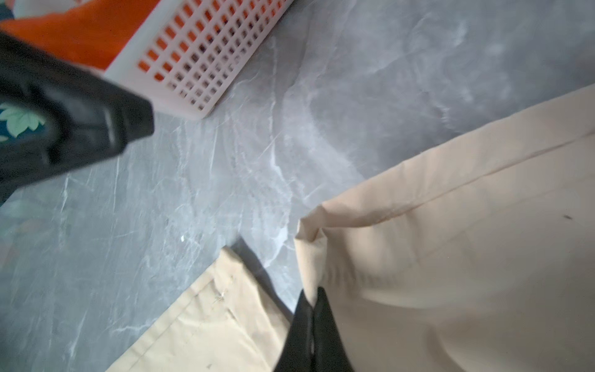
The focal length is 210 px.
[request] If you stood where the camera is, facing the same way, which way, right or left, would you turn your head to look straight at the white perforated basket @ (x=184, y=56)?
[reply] left
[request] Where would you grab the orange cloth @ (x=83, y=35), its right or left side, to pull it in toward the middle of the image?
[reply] right
